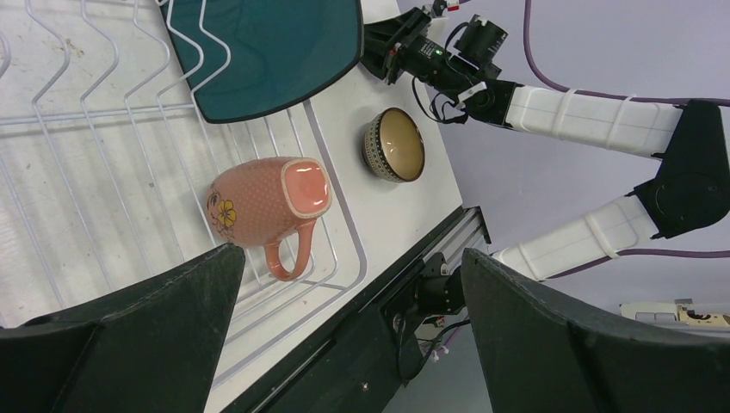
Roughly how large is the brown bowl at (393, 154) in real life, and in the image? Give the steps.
Real size ~ 11.3 cm
Opposite edges: (393, 107), (393, 181)
Apparent size = 181 - 107 = 74 px
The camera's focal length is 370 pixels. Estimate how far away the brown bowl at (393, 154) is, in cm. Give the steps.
Distance from the camera = focal length * real size / apparent size = 370 * 11.3 / 74 = 56.5 cm
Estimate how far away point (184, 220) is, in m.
0.356
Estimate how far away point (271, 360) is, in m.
0.407
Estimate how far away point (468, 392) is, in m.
0.697
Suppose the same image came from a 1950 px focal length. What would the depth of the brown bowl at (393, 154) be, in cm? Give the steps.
Distance from the camera = focal length * real size / apparent size = 1950 * 11.3 / 74 = 297.8 cm
